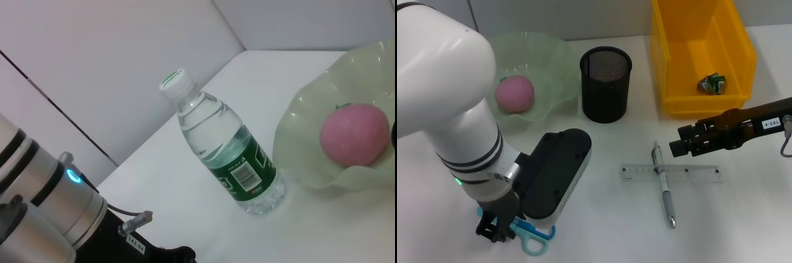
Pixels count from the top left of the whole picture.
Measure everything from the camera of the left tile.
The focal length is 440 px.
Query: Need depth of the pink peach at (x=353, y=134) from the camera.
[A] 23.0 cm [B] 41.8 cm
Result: B
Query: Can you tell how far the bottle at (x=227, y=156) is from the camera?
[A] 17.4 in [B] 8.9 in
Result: A
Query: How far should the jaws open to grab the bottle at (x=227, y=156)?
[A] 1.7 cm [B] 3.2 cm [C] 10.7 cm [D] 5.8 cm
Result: D
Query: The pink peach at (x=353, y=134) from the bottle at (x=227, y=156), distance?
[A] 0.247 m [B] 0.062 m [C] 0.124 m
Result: C
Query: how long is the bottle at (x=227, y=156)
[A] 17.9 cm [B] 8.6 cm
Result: A
